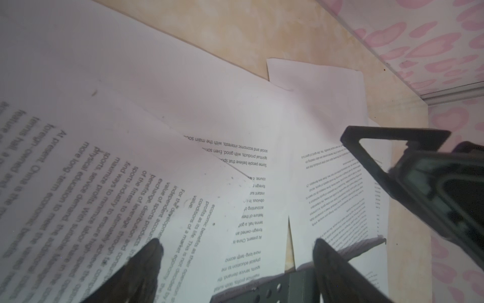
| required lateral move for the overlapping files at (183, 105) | left |
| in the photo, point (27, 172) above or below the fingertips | above |
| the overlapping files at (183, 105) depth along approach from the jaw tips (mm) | 65 |
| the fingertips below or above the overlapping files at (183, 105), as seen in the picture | below |
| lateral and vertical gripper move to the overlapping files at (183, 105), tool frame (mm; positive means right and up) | -37, 60 |
